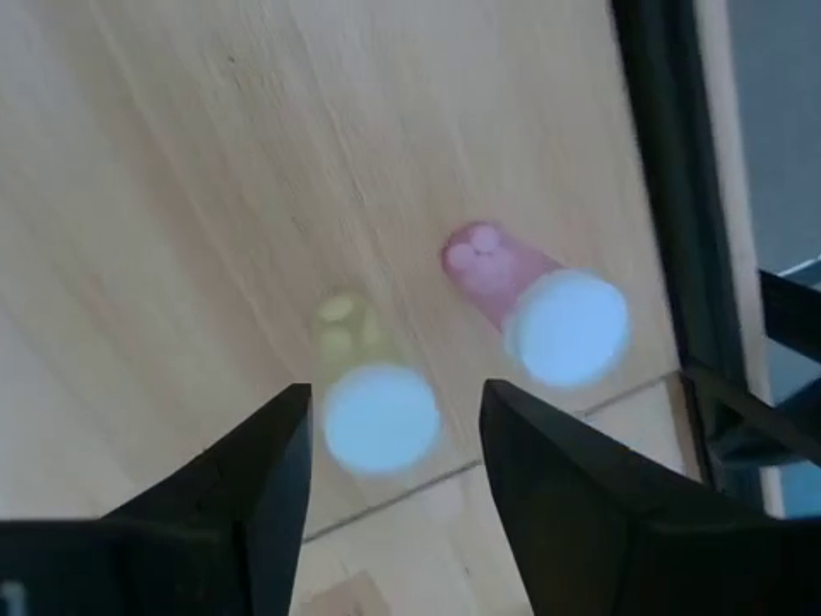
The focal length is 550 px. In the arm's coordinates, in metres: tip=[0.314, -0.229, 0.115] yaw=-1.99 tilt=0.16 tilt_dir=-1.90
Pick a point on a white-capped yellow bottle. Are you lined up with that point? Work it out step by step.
White-capped yellow bottle: pixel (378, 416)
Spot straight below the gripper: (381, 377)
Offset right in the picture ≈ 0.000 m
Offset up in the picture ≈ -0.009 m
Picture right, in the arm's axes = (cos(yaw), sin(yaw)) = (cos(-1.99), sin(-1.99)) = (-0.407, -0.913)
Picture up, in the arm's axes = (-sin(yaw), cos(yaw)) = (0.913, -0.407)
Move = offset right * picture right + offset up * picture up = 0.000 * (-0.407, -0.913) + (-0.009) * (0.913, -0.407) = (-0.008, 0.004) m
Goal = tip + move = (0.314, -0.229) + (-0.008, 0.004) = (0.306, -0.225) m
Length of the move = sqrt((-0.008)^2 + 0.004^2) = 0.009 m
Lined up (within 0.02 m)? 0.009 < 0.02, so yes
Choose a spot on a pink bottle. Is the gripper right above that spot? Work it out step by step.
Pink bottle: pixel (565, 325)
Spot straight below the gripper: (381, 377)
Offset right in the picture ≈ 0.040 m
Offset up in the picture ≈ 0.010 m
Picture right, in the arm's axes = (cos(yaw), sin(yaw)) = (cos(-1.99), sin(-1.99)) = (-0.407, -0.913)
Picture up, in the arm's axes = (-sin(yaw), cos(yaw)) = (0.913, -0.407)
Move = offset right * picture right + offset up * picture up = 0.040 * (-0.407, -0.913) + 0.010 * (0.913, -0.407) = (-0.007, -0.041) m
Goal = tip + move = (0.314, -0.229) + (-0.007, -0.041) = (0.307, -0.270) m
Length of the move = sqrt((-0.007)^2 + (-0.041)^2) = 0.042 m
Lined up (within 0.02 m)? 0.042 >= 0.02, so no
